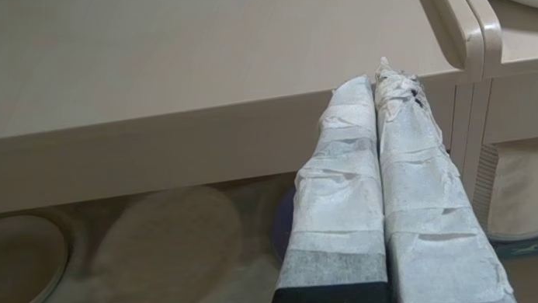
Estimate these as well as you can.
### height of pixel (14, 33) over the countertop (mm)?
Relative to the countertop, the height of pixel (14, 33) is 0 millimetres.

